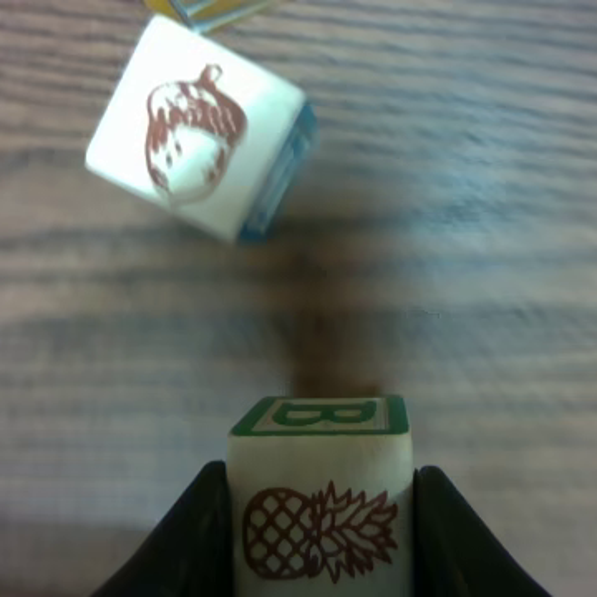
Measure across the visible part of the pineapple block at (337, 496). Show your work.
True size ≈ 2.7 cm
Opposite edges: (232, 496), (410, 496)
Size in the image = 410 - 232 = 178 px
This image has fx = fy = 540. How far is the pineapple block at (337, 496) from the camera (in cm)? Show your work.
Depth = focal length × true size / size in the image = 540 × 2.7 / 178 = 8.2 cm
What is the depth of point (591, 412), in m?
0.129
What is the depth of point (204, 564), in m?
0.070
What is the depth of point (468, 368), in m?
0.128
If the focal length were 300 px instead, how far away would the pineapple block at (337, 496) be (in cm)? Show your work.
Depth = focal length × true size / size in the image = 300 × 2.7 / 178 = 4.6 cm
